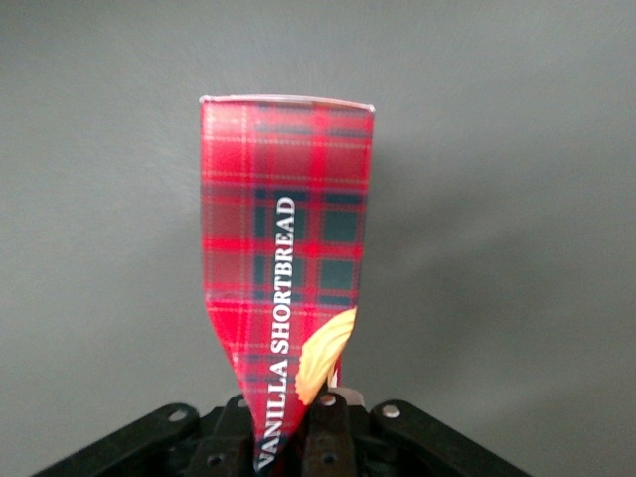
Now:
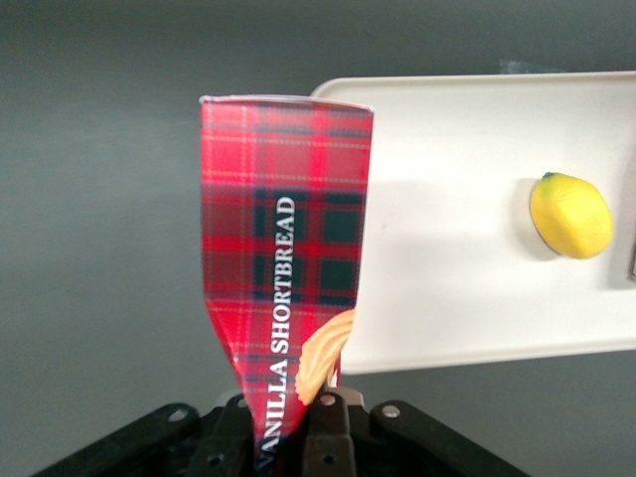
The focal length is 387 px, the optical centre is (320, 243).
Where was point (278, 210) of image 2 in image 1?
moved
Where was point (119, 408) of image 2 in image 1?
[526, 269]
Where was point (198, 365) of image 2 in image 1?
[617, 179]
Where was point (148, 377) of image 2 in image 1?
[555, 216]
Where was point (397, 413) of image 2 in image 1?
on the gripper
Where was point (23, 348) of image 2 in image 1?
[396, 224]
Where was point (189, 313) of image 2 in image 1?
[593, 110]
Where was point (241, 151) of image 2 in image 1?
moved
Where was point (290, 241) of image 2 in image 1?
moved
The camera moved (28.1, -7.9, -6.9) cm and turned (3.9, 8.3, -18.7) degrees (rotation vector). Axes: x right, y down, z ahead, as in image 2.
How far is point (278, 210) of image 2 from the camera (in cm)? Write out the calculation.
Match in image 1: it moved, so can't triangulate
Depth by eye ≈ 8.9 cm
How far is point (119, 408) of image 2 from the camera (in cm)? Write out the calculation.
Match in image 1: (526, 269)
Lens distortion: small
With the camera's turn undone = (526, 269) rotated by (-3.9, -8.3, 18.7) degrees = (440, 346)
Disparity in x = 440 - 119 = 321 px
Pixels from centre = 440 - 320 = 120 px
Depth = (focal length * move right - pixels from centre * move ahead) / disparity = (387 * 28.1 - 120 * (-6.9)) / 321 = (10874.7 - (-828)) / 321 = 11702.7 / 321 = 36.5 cm
